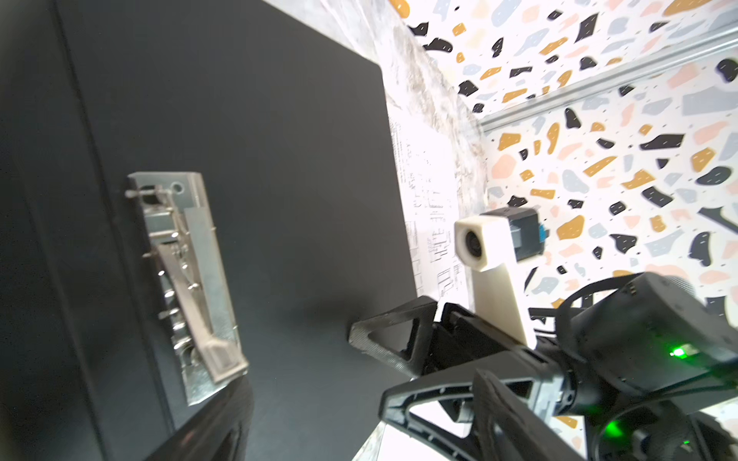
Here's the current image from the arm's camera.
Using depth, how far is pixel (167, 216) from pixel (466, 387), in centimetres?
16.5cm

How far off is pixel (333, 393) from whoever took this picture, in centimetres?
18.8cm

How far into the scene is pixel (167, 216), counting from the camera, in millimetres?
116mm

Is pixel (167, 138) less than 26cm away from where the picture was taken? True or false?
True

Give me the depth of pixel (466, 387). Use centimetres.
13.5cm

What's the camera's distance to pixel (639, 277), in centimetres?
16.6cm

